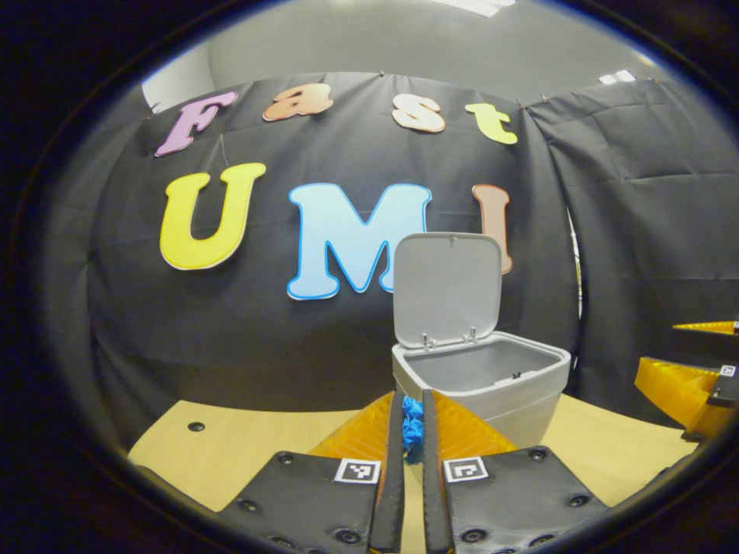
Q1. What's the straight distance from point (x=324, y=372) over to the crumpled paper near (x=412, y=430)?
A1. It's about 61.8 centimetres.

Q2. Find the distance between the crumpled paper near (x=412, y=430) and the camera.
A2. Its depth is about 9.0 centimetres.

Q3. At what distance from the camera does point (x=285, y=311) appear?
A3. The camera is 63.7 centimetres from point (x=285, y=311).

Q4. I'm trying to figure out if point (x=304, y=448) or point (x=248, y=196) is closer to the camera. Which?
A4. Point (x=304, y=448) is closest.

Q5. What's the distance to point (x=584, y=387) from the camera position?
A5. Depth: 63.7 centimetres.

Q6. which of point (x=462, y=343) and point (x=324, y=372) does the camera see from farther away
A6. I think point (x=324, y=372).

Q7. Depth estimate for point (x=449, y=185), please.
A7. Close to 76.6 centimetres.

